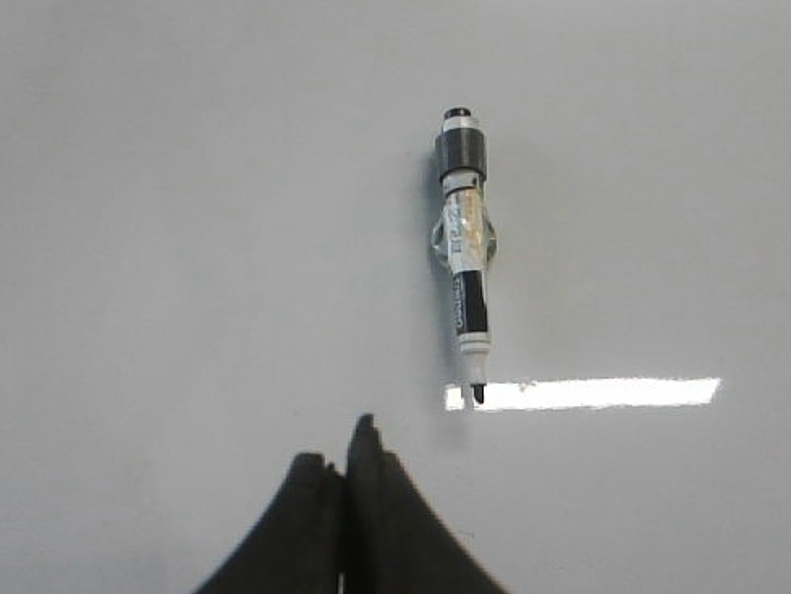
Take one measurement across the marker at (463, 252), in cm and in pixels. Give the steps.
Real span: about 12.8 cm
Endpoints: (463, 107), (463, 382)
Span in pixels = 382 - 107 = 275 px
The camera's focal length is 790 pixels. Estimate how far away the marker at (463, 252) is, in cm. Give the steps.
Depth = focal length * real span / span in pixels = 790 * 12.8 / 275 = 36.8 cm
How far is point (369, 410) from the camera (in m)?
0.367
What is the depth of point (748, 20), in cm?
39.2
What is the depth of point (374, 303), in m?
0.377
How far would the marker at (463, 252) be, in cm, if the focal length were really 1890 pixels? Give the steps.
Depth = focal length * real span / span in pixels = 1890 * 12.8 / 275 = 88.0 cm
